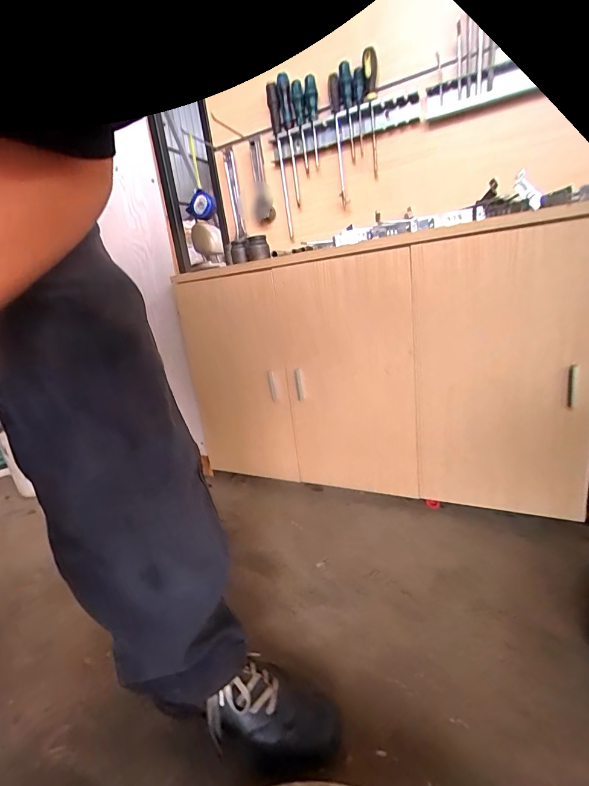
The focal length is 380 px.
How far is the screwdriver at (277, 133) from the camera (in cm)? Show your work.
Opposite edges: (273, 81), (291, 242)
Physical span parallel to the image plane ≈ 41.7 cm
Apparent span = √((291 − 273)² + (242 − 81)²) = 162 px
Depth = focal length × physical span ÷ apparent span = 380 × 41.7 ÷ 162 = 97.8 cm
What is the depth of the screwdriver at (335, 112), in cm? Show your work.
Opposite edges: (331, 73), (344, 209)
Physical span parallel to the image plane ≈ 32.3 cm
Apparent span = √((344 − 331)² + (209 − 73)²) = 137 px
Depth = focal length × physical span ÷ apparent span = 380 × 32.3 ÷ 137 = 89.6 cm
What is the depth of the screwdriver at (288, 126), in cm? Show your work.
Opposite edges: (278, 74), (300, 207)
Physical span parallel to the image plane ≈ 33.8 cm
Apparent span = √((300 − 278)² + (207 − 74)²) = 135 px
Depth = focal length × physical span ÷ apparent span = 380 × 33.8 ÷ 135 = 95.1 cm
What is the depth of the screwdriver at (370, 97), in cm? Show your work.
Opposite edges: (373, 47), (374, 176)
Physical span parallel to the image plane ≈ 29.0 cm
Apparent span = √((374 − 373)² + (176 − 47)²) = 129 px
Depth = focal length × physical span ÷ apparent span = 380 × 29.0 ÷ 129 = 85.4 cm
